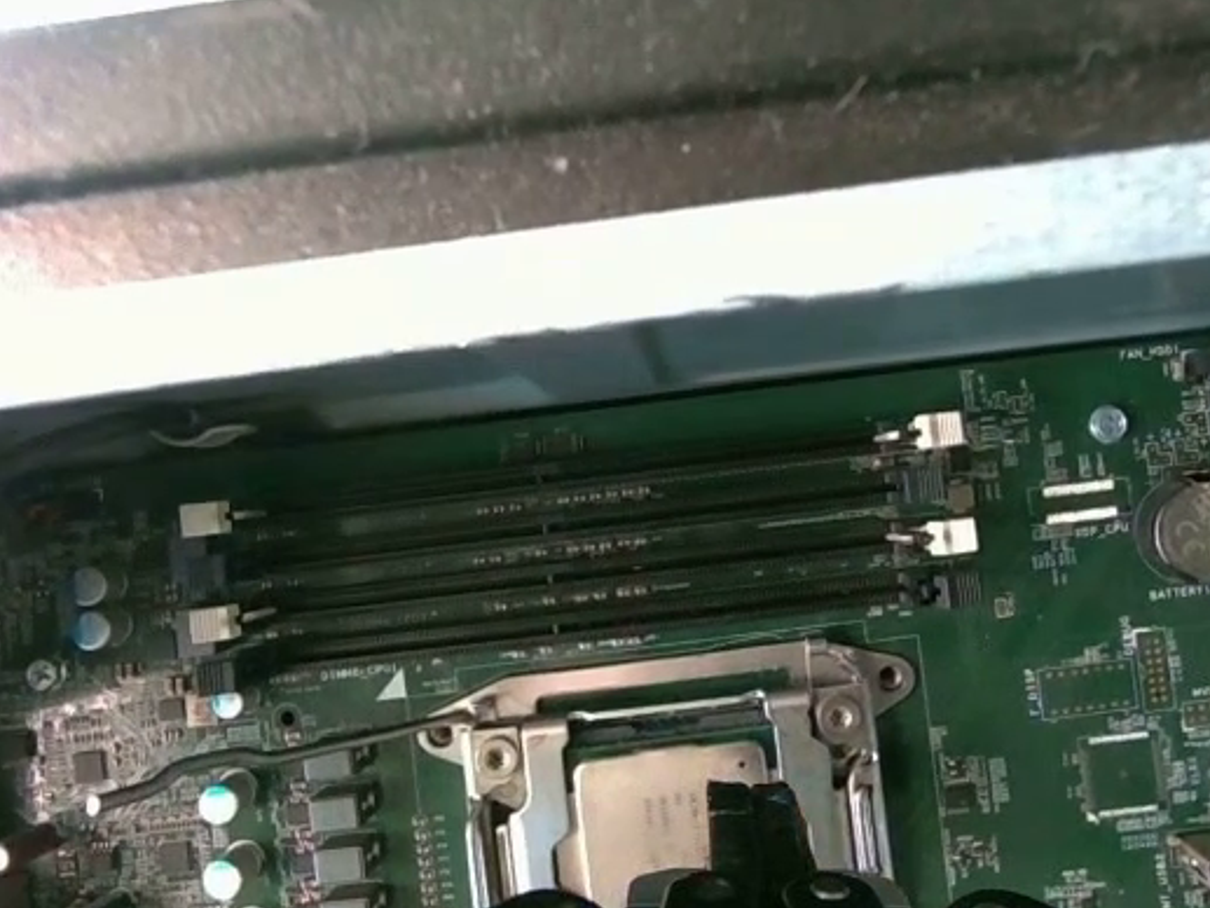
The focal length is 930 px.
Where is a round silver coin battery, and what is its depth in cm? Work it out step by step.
Position in the image: (1190, 530)
Edge pixels: (1199, 580), (1207, 482)
Apparent size = sqrt((1207 - 1199)**2 + (580 - 482)**2) = 98 px
Actual size ~ 2.0 cm
Depth = focal length * actual size / apparent size = 930 * 2.0 / 98 = 19.0 cm
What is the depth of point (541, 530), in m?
0.19
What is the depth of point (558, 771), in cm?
18.4
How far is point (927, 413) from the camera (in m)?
0.19
